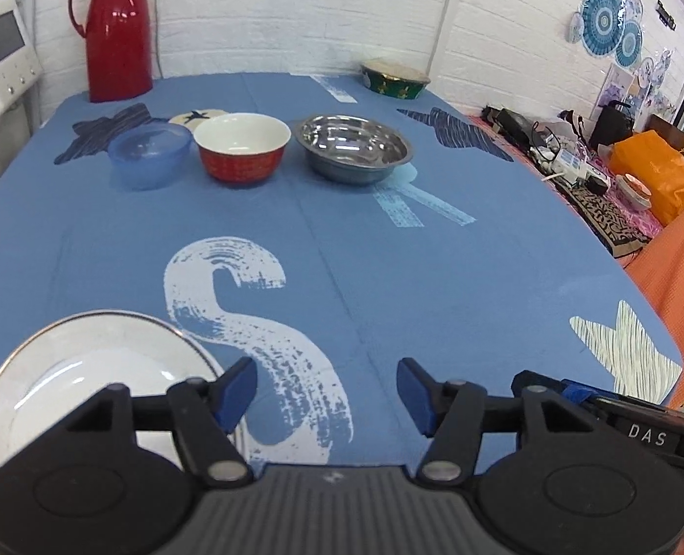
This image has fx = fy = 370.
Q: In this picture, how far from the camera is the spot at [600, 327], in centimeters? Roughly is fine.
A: 34cm.
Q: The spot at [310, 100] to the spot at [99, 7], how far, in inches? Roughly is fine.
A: 18in.
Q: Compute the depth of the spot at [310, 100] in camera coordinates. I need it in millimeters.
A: 624mm.
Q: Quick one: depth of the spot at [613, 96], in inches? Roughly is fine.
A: 43in.
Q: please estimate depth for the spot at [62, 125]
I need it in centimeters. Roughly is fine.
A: 45cm.
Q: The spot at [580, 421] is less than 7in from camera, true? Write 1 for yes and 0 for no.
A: 1
